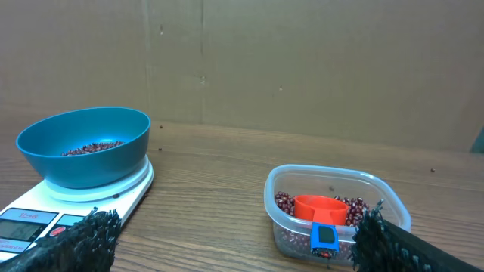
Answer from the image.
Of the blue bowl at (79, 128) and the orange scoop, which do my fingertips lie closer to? the orange scoop
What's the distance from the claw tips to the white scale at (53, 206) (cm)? 33.4 cm
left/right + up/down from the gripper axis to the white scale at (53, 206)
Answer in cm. left: 24.4 cm; down: 14.5 cm
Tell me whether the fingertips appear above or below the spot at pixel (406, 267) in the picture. above
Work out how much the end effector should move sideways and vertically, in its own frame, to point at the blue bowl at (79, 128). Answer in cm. left: 27.0 cm; down: 8.8 cm
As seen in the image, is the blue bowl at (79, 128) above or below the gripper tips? above
